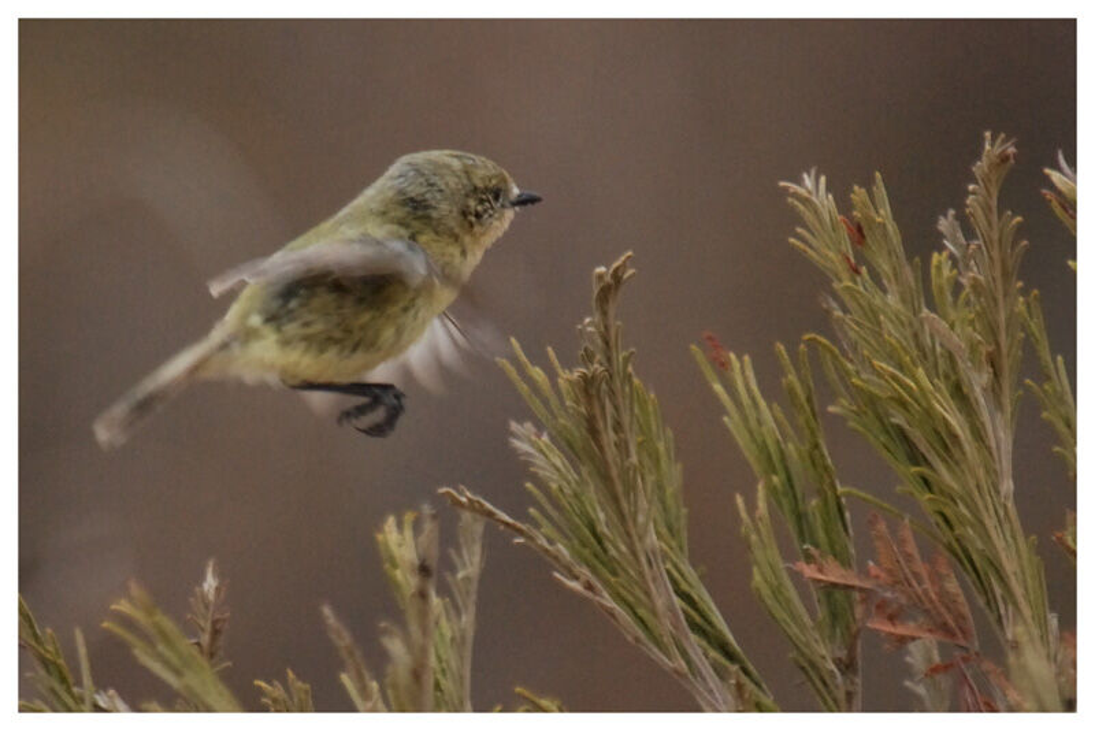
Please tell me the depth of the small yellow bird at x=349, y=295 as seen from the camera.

about 38.4 centimeters

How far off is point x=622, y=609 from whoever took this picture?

about 29.7 centimeters

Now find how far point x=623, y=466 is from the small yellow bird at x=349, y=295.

about 10.9 centimeters

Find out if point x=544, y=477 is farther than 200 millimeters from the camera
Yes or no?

yes

